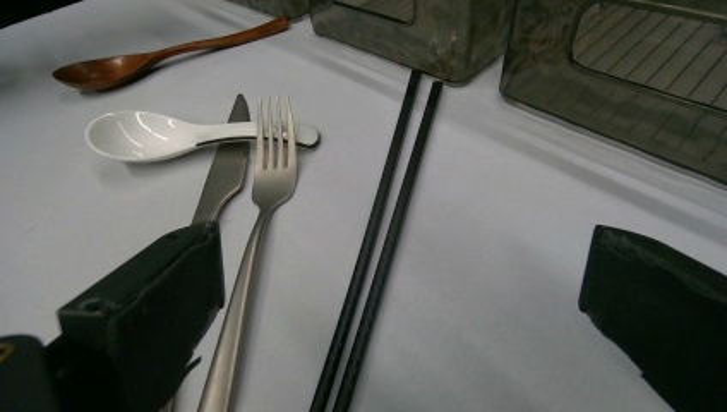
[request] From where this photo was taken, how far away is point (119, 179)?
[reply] It's roughly 218 mm from the lens.
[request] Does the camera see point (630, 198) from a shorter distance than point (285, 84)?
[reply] Yep.
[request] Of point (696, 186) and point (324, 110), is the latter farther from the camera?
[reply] Yep.
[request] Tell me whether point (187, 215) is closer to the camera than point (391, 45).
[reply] Yep.
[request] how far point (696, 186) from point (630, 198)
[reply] Around 28 mm.
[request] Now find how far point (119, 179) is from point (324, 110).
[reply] approx 128 mm
